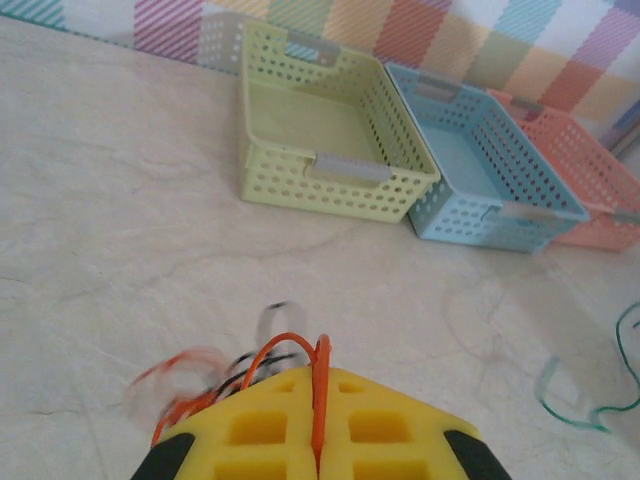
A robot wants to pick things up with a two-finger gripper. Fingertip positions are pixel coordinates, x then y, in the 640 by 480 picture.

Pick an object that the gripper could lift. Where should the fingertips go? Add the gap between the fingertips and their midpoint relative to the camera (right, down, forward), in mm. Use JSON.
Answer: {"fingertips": [[251, 348], [295, 372]], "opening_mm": 31, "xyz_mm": [-25, 74, 244]}

